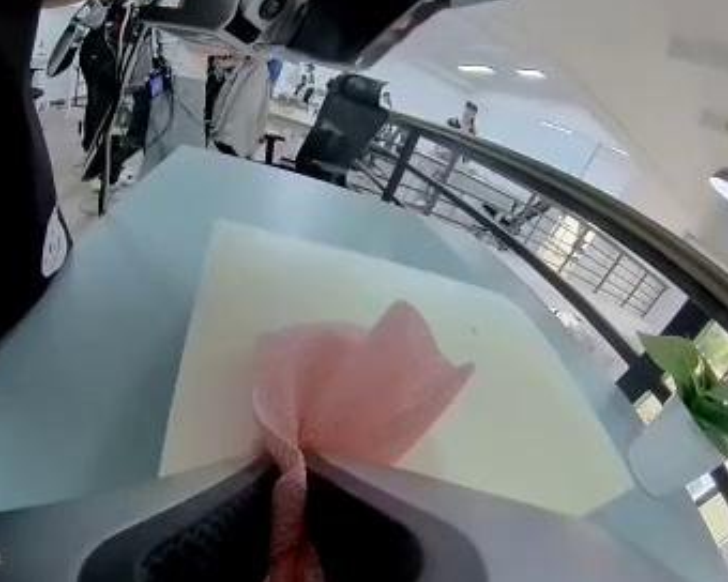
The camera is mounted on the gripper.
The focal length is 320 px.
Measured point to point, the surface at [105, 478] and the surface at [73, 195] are 236.5 centimetres apart.
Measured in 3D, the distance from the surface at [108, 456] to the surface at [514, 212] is 507.4 centimetres.
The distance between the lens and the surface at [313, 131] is 188.4 centimetres.
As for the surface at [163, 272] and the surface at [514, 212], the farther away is the surface at [514, 212].
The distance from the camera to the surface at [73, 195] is 152.7 centimetres.
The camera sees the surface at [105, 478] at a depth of 10.8 centimetres.
